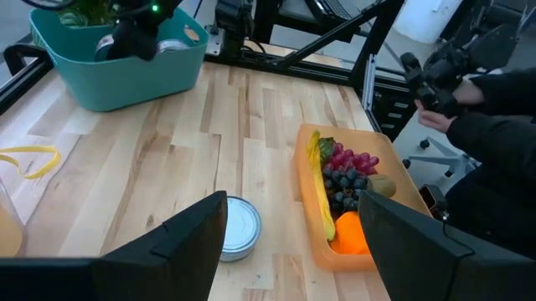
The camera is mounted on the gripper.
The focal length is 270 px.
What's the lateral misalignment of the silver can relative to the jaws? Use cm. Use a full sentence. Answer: I need to move sideways to line up with the silver can, and the move is 5.6 cm left.
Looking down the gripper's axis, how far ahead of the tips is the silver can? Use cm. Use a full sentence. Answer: Projected onto the approach axis, the distance from the fingertips to the silver can comes to 20.5 cm.
